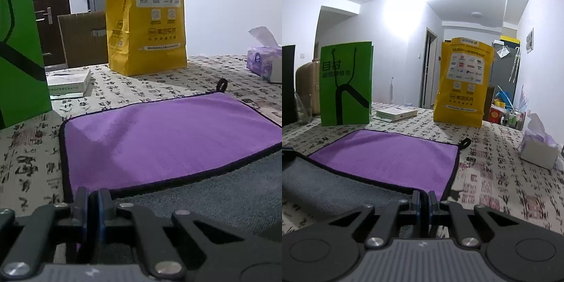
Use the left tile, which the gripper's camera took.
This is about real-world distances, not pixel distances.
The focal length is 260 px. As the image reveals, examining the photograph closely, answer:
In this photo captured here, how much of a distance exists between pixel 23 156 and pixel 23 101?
0.129m

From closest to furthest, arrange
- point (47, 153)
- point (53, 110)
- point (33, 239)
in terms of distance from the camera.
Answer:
point (33, 239) → point (47, 153) → point (53, 110)

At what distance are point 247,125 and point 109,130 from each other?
185 millimetres

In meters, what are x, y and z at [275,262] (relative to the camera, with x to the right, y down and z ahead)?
(0.040, 0.034, 0.061)

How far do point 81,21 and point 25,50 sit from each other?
0.929 meters

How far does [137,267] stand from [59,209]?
0.048 m

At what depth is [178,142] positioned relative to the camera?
296mm

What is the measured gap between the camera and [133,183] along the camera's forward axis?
0.762 ft

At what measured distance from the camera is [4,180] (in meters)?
0.238

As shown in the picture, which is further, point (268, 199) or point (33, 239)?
point (268, 199)

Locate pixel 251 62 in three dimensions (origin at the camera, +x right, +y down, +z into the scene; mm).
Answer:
(286, -192, 595)

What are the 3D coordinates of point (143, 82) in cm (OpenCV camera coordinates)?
(0.7, -12.0, 53.2)

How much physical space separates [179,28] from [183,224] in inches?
22.80

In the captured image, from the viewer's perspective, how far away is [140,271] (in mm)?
60

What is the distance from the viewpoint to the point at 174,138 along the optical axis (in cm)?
30.5

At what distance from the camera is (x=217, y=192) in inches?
8.26

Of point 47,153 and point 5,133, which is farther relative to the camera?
point 5,133

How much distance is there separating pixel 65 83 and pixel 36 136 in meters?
0.179

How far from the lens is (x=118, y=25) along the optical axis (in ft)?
1.901

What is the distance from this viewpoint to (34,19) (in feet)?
1.127

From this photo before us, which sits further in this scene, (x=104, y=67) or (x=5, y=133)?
(x=104, y=67)

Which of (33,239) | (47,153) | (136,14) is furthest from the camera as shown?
(136,14)

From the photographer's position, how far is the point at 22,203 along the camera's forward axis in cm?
21.0
